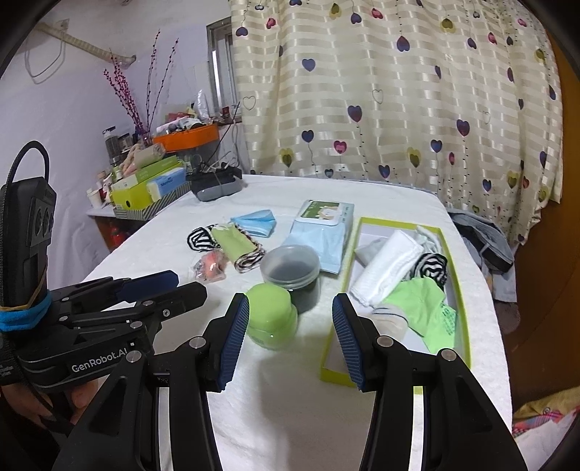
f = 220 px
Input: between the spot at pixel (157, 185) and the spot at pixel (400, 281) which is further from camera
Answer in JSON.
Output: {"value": "spot at pixel (157, 185)"}
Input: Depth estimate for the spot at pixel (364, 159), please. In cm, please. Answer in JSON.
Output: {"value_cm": 76}
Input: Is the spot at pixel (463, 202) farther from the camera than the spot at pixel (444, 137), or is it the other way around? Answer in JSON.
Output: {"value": "spot at pixel (463, 202)"}
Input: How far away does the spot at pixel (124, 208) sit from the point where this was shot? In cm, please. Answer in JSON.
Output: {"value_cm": 61}
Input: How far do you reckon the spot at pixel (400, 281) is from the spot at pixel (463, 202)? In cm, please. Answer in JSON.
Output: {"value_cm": 77}
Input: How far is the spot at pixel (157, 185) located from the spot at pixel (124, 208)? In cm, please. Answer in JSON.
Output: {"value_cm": 16}
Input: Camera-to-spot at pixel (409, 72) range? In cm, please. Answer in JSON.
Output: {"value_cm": 49}
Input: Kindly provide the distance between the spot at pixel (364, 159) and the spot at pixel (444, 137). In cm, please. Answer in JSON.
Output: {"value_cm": 32}
